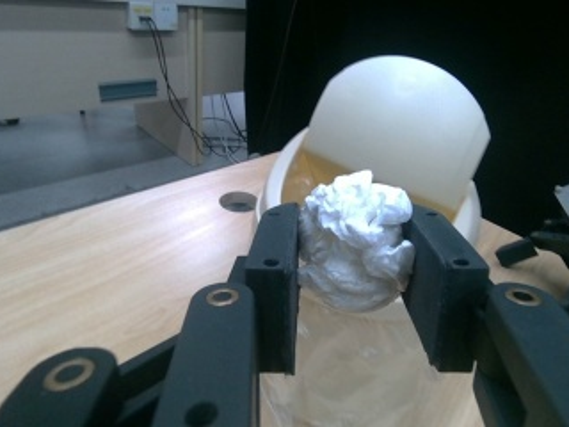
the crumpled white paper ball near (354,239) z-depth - 0.09 m.
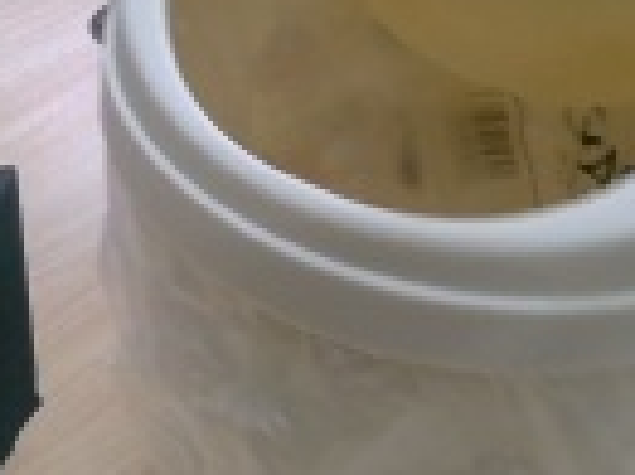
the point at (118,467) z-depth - 0.28 m.
